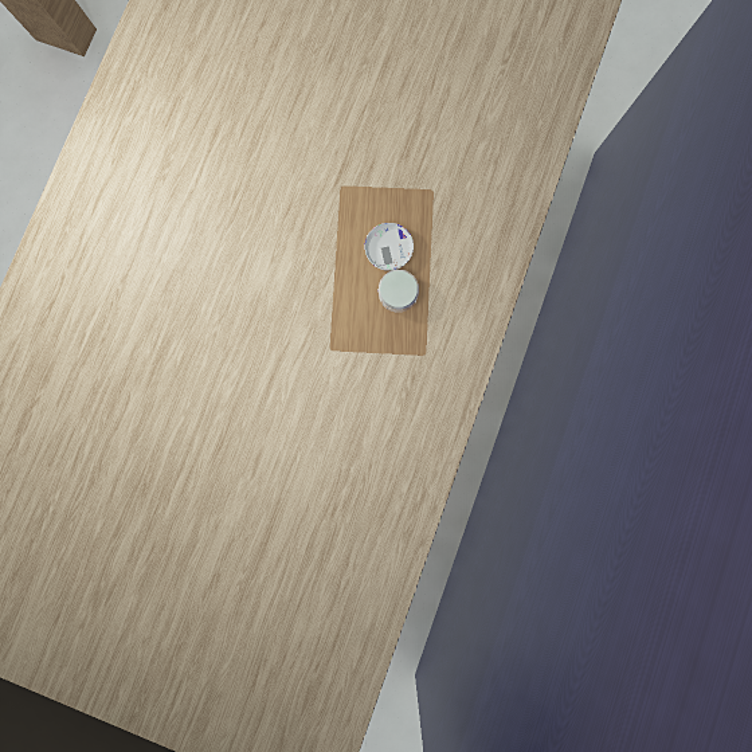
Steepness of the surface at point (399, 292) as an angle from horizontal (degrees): 0
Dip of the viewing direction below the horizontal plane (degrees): 84
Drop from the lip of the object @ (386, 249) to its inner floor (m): 0.015
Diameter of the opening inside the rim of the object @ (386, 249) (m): 0.101
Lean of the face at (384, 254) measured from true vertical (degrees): 90
